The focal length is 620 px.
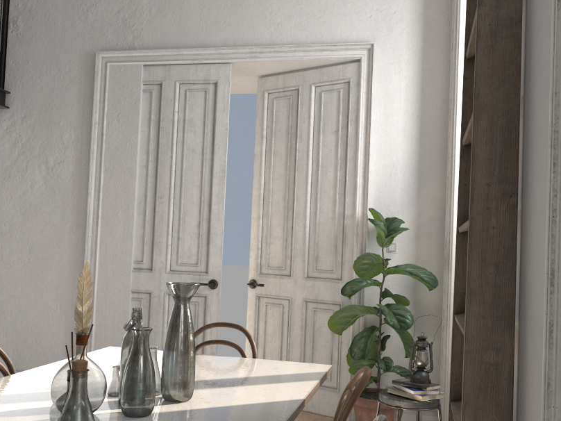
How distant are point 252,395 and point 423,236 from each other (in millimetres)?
2845

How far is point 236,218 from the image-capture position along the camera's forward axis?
47250mm

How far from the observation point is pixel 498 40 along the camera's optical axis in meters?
1.38

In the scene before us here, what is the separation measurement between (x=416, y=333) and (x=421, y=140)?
1.46m

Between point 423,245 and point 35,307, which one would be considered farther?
point 35,307

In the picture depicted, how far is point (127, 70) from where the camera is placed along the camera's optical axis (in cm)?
532

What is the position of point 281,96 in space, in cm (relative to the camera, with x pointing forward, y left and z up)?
(534, -1, 99)

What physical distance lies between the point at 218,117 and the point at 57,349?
2.41 m

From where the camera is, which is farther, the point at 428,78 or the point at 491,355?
the point at 428,78

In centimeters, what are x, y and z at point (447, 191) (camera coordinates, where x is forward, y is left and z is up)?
(440, -119, 14)

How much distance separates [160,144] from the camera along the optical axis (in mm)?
5213

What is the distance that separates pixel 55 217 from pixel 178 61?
1.72m

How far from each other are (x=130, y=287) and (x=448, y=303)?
8.50ft

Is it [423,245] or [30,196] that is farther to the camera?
[30,196]

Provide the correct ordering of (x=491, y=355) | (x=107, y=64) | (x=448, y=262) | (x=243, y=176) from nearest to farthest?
1. (x=491, y=355)
2. (x=448, y=262)
3. (x=107, y=64)
4. (x=243, y=176)

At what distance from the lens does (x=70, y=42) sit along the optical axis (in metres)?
5.46

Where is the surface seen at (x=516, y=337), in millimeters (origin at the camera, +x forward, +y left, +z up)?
(1342, -517, -279)

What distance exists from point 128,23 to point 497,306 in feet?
15.6

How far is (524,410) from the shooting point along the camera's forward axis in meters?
1.20

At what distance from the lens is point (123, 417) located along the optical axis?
1.78m

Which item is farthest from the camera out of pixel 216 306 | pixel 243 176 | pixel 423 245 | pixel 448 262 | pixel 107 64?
pixel 243 176

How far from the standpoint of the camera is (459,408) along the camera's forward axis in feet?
5.56

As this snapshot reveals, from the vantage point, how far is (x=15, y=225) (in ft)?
17.9
